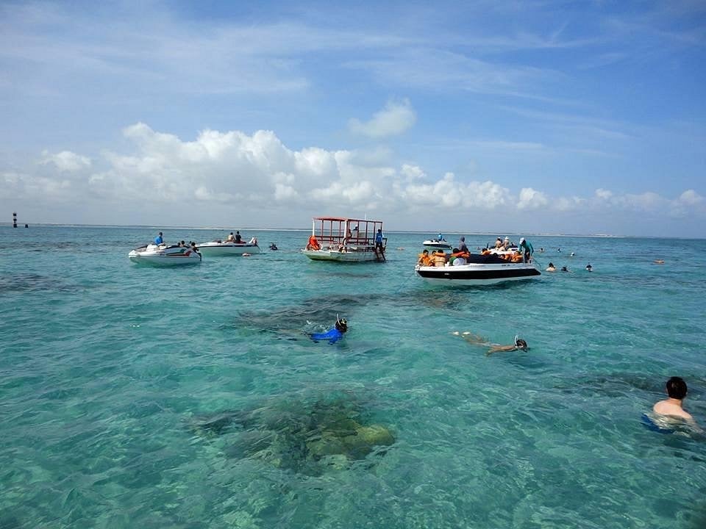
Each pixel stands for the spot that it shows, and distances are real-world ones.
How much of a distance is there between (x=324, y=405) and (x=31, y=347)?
9.71 meters

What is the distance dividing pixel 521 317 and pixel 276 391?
12770 millimetres

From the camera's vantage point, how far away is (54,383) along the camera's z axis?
9.77m

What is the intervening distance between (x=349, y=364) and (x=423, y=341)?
3.46 meters

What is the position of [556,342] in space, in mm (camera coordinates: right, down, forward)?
(7021, 2704, 14305)

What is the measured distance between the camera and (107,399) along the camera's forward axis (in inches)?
356

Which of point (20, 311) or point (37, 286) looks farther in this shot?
point (37, 286)

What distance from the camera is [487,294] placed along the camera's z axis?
24000 mm

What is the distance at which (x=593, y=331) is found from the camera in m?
16.0

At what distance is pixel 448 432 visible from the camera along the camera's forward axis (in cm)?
799

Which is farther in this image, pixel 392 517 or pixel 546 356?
pixel 546 356

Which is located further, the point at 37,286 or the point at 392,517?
the point at 37,286

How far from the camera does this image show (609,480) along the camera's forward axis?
6.59 m

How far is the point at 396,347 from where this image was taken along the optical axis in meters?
13.2

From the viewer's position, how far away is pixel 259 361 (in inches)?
461

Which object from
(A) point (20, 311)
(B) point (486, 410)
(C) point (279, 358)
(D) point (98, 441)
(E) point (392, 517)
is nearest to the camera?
(E) point (392, 517)

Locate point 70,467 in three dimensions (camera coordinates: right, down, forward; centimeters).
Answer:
(-449, 323, 658)

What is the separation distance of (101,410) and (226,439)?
10.1 feet

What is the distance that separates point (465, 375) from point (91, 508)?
8409 millimetres

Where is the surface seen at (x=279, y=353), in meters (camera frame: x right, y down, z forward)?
(-2.21, 2.67, 12.38)

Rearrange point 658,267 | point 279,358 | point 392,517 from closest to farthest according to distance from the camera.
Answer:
point 392,517 → point 279,358 → point 658,267

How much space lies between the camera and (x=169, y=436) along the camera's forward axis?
7.59 metres

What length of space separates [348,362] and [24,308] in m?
15.0
